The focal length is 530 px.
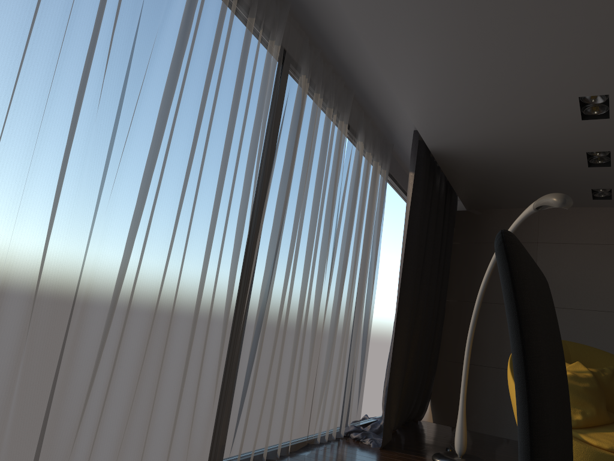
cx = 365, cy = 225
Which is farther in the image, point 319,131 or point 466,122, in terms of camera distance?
point 466,122

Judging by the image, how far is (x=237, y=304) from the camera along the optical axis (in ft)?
9.31

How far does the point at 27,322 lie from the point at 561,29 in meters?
2.72

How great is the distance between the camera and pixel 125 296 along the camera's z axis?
2107 mm

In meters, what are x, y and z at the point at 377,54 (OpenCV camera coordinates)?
(0.08, -1.04, 3.23)

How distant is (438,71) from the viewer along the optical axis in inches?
131

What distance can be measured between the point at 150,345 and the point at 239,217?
2.63 feet

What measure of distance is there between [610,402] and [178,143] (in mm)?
3353

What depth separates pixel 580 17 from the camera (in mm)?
2653

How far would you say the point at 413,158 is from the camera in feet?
15.3

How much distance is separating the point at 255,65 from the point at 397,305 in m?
2.27

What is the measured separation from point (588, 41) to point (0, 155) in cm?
274

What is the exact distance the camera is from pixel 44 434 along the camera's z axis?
70.7 inches

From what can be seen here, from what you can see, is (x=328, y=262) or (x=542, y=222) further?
(x=542, y=222)

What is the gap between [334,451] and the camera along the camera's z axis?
3.80 meters

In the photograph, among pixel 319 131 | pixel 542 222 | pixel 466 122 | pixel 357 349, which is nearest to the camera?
pixel 319 131

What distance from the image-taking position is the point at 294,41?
3.32 m

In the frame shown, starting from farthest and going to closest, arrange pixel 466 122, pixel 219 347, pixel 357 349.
pixel 357 349 → pixel 466 122 → pixel 219 347

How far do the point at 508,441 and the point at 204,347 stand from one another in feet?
12.7

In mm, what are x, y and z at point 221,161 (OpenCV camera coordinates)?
(-711, -317, 2616)

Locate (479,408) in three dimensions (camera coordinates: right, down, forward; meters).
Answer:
(1.25, 1.99, 5.73)

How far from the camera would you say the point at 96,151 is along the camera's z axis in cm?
196

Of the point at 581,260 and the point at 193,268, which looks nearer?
the point at 193,268
